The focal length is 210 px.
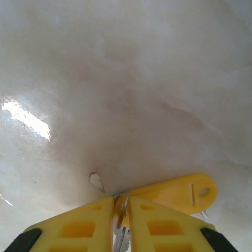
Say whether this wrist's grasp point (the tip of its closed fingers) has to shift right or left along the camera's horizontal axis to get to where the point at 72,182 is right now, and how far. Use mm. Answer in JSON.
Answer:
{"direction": "left", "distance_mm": 22}

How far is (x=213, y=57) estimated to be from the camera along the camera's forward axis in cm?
7.6

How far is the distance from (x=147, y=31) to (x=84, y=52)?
0.075 ft

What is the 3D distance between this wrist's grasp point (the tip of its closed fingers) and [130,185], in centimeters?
1.0

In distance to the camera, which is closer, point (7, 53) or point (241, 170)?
point (7, 53)

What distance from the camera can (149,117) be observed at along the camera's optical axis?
3.26 inches

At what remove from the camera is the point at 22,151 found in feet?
0.274

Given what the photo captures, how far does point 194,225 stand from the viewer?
0.066 meters

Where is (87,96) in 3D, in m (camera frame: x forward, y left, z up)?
(0.078, 0.015, 0.011)

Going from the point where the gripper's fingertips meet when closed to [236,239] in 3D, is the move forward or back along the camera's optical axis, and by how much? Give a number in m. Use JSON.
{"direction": "forward", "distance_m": 0.020}

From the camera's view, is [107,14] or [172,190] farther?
[172,190]

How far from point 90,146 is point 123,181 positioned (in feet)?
0.074

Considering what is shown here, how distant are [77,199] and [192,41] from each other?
3.21 inches

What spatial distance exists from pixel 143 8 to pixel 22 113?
2.28 inches

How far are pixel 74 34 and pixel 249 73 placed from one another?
66 mm

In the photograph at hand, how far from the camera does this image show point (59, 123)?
81 millimetres

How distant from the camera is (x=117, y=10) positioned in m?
0.068

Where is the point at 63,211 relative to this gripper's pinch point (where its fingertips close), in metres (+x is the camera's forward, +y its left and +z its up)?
(0.004, 0.028, -0.005)

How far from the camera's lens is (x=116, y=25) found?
0.070 meters

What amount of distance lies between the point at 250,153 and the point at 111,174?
63 mm

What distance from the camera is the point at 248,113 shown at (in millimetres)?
86

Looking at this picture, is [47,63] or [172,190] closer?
[47,63]

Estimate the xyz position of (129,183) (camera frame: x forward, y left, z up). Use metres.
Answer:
(0.094, -0.001, -0.026)

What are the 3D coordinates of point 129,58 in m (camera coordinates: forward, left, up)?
(0.074, -0.001, 0.024)

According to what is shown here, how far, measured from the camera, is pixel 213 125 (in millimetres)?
86
